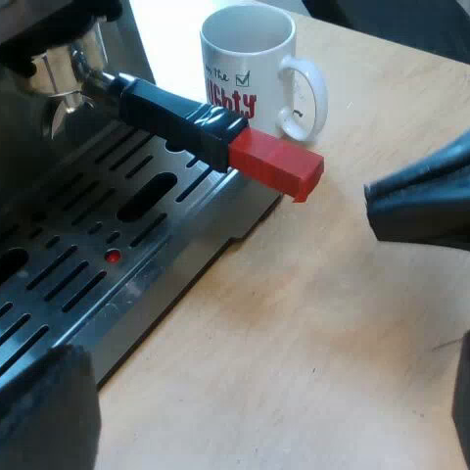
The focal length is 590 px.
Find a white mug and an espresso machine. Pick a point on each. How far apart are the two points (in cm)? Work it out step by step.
White mug: pixel (248, 39), depth ≈ 53.9 cm
Espresso machine: pixel (82, 217), depth ≈ 41.2 cm
Difference in the image plane ≈ 20.2 cm
Depth difference = 53.9 − 41.2 = 12.7 cm
Total distance = √(difference in the image plane² + depth difference²) = √(20.2² + 12.7²) = 23.9 cm
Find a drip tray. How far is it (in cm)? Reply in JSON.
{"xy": [91, 258], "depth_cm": 38.8}
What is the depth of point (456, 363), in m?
0.397
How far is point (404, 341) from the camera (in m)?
0.408
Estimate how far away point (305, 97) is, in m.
0.592
